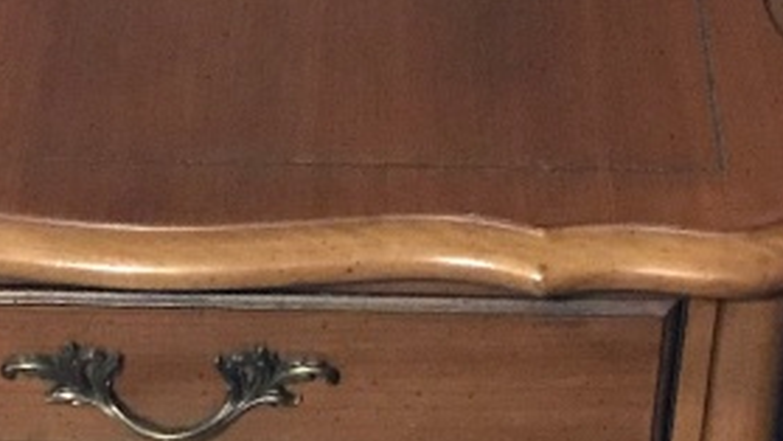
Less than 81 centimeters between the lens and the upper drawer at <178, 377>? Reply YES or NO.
NO

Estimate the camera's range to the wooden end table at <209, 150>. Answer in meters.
1.347 meters

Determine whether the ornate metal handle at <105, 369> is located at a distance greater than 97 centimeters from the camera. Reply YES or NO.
YES

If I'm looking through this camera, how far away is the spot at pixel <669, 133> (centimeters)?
134.3 centimeters

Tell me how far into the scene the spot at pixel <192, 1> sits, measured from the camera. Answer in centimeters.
142.4 centimeters

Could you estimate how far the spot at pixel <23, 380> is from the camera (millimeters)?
1378 millimeters

